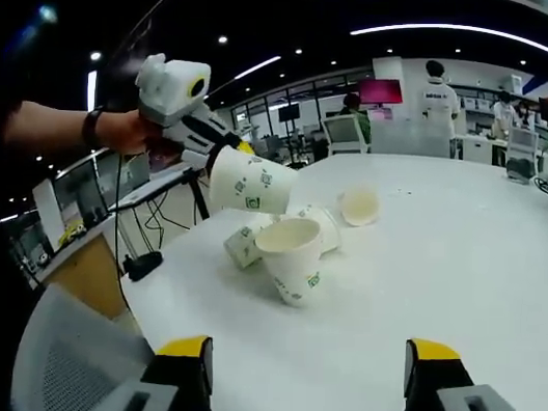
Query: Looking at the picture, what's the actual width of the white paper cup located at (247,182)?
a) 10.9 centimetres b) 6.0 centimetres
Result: b
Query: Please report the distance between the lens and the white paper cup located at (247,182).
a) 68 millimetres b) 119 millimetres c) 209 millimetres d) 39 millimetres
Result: c
